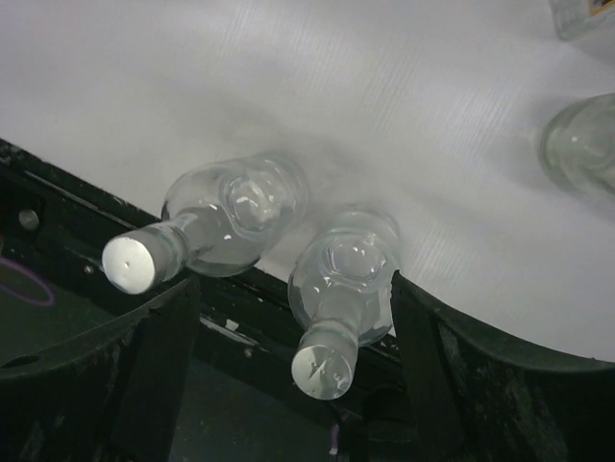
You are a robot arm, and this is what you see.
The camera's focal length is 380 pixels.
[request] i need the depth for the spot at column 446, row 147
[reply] Roughly 37.7 centimetres
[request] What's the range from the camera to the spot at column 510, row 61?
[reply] Roughly 34.7 centimetres
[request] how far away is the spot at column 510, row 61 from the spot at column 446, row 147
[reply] Roughly 9.5 centimetres
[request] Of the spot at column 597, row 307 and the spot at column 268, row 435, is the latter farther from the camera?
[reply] Yes
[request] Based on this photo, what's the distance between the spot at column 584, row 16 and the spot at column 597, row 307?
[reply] Roughly 27.6 centimetres
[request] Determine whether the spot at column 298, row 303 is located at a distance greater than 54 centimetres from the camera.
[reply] No
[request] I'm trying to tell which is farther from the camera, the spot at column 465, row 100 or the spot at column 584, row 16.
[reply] The spot at column 465, row 100
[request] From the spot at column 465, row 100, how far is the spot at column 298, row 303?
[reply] Roughly 25.4 centimetres
